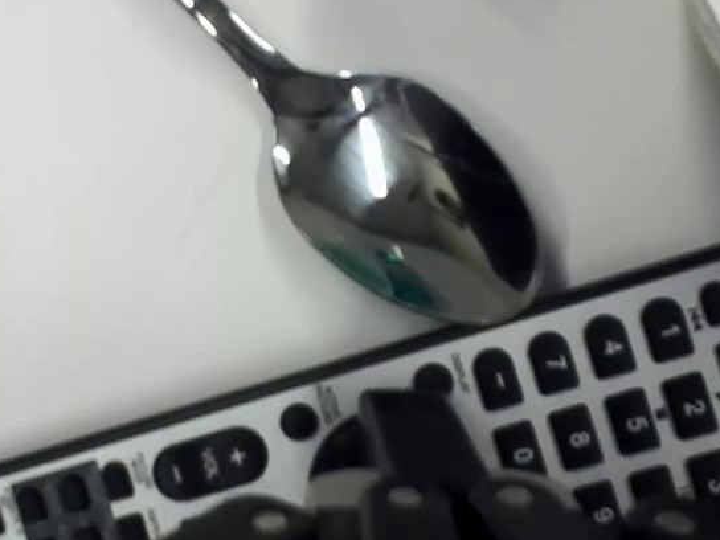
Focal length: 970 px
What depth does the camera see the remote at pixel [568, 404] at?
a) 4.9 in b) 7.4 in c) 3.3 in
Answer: b)
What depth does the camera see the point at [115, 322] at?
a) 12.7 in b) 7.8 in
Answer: b)
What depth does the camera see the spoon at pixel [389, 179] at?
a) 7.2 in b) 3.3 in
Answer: a)
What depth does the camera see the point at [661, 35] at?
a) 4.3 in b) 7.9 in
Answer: b)
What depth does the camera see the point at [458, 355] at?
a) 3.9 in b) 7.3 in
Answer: b)
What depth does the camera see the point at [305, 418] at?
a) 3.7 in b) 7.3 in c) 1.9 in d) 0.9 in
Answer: b)
